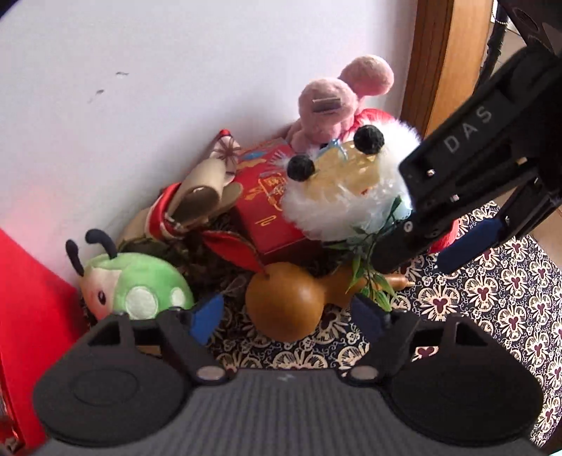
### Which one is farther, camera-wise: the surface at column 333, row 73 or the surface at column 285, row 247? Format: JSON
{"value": "surface at column 333, row 73"}

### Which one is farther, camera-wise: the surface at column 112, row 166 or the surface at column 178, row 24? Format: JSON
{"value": "surface at column 112, row 166"}

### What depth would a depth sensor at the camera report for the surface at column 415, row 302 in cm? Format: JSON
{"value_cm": 19.0}

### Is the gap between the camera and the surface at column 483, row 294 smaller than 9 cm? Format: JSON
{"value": false}

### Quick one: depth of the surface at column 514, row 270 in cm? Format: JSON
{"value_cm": 19.4}

